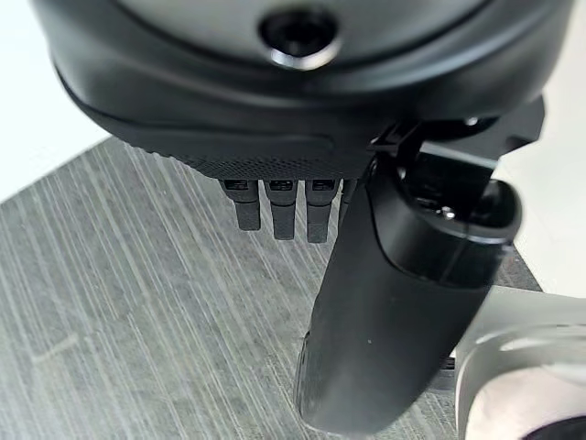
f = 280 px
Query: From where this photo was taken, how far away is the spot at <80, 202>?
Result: 64.9 centimetres.
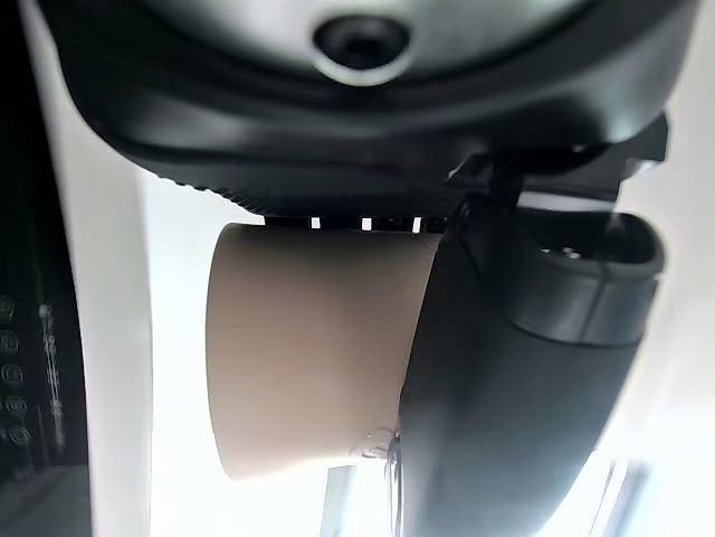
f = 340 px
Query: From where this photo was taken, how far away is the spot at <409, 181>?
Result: 6.3 centimetres.
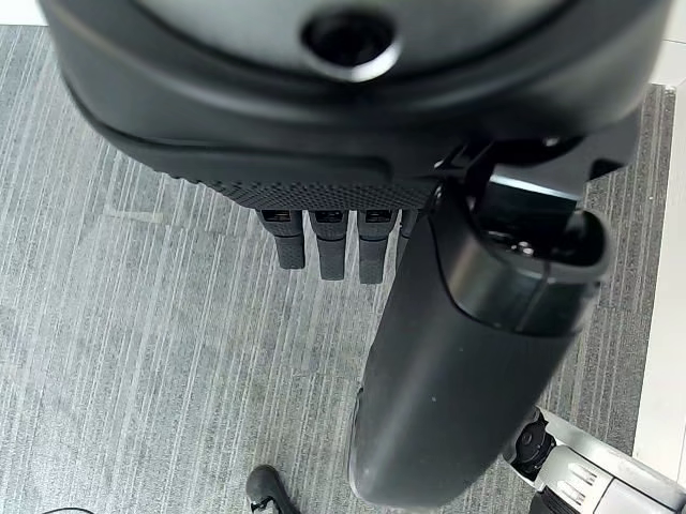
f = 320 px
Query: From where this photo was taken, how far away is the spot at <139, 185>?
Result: 65.5 centimetres.
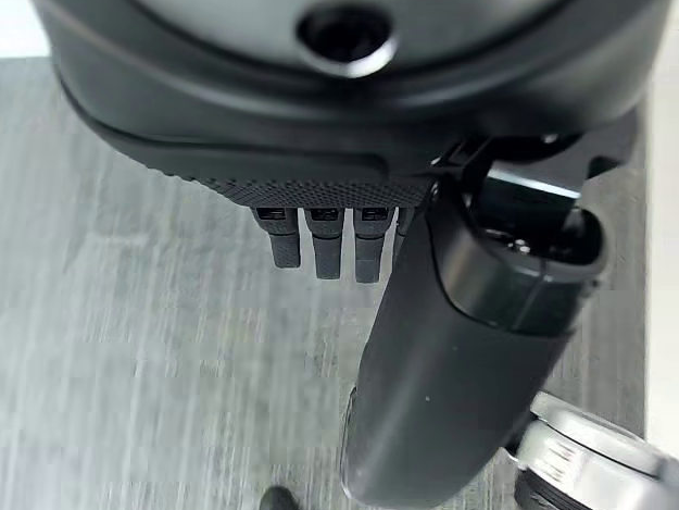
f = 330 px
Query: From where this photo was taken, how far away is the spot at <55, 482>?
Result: 60.9 centimetres.
